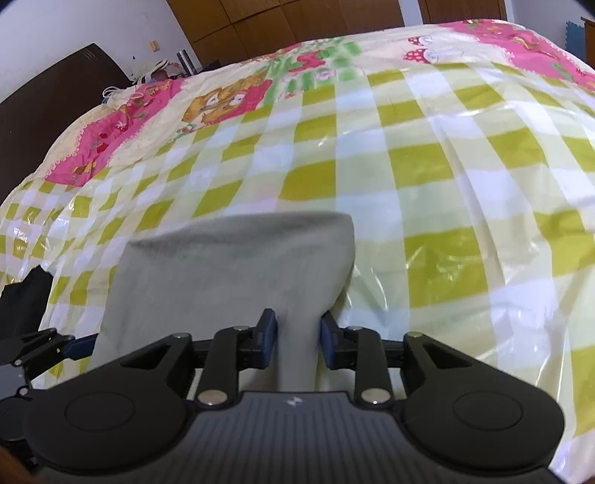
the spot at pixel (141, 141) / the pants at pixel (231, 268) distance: 73.3 centimetres
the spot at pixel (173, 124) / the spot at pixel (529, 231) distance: 83.2 centimetres
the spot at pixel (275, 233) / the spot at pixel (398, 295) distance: 9.1 centimetres
